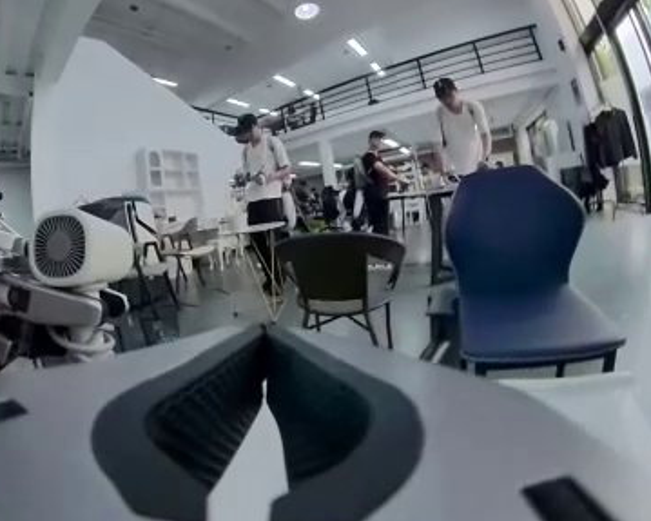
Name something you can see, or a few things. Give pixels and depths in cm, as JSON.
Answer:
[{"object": "dryer", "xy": [78, 253], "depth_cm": 17.5}]

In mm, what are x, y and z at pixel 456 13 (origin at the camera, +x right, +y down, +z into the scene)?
(3230, -5128, 4365)

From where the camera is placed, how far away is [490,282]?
87.2 centimetres

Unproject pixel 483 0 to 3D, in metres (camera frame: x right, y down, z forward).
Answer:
(3.806, -5.205, 3.993)

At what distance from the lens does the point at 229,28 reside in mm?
4989

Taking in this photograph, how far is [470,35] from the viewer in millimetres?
4527

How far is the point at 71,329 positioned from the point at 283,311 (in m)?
2.051

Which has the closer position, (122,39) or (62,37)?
(62,37)

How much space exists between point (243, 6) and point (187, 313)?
22.671ft

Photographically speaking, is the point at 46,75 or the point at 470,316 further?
the point at 46,75

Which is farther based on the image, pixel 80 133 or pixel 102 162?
pixel 102 162

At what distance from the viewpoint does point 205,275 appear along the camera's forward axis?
360.9 cm

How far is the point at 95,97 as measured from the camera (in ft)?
7.741

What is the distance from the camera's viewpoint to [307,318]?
1.164 meters

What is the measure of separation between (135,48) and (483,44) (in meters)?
8.608

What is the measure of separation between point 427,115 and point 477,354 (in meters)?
5.798

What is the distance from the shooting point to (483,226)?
850 millimetres

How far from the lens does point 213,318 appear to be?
84.53 inches
